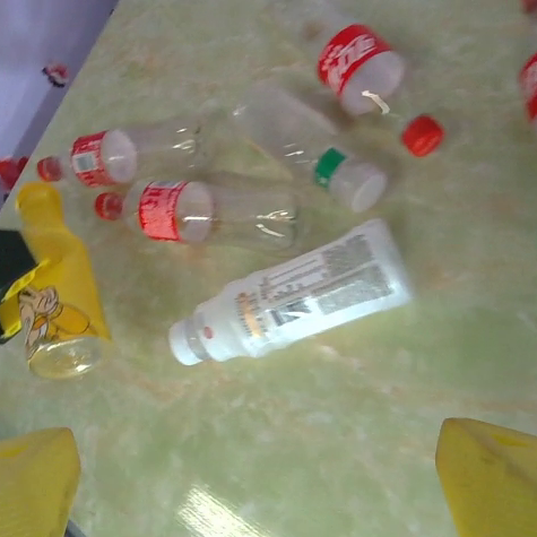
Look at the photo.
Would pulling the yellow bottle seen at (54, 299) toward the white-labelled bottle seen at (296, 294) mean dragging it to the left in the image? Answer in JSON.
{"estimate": "no"}
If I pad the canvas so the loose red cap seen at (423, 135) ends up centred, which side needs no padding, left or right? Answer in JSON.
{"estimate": "left"}
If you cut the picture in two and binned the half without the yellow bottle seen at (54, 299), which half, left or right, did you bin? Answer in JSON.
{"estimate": "right"}
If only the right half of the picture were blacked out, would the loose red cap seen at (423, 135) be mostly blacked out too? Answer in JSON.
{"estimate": "yes"}
